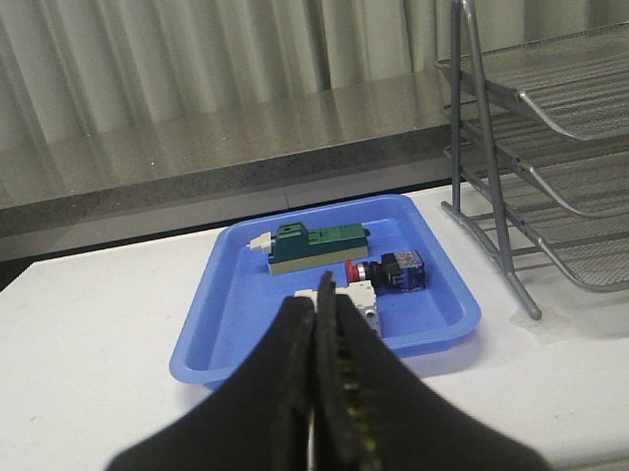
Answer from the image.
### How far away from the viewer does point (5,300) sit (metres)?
Maybe 0.671 m.

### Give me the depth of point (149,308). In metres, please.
0.576 m, roughly.

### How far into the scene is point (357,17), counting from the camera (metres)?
Somewhere near 1.220 m.

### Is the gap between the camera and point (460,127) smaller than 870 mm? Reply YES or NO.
YES

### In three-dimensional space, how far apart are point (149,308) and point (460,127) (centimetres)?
My estimate is 41.5 cm.

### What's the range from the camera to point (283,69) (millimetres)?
Close to 1298 mm.

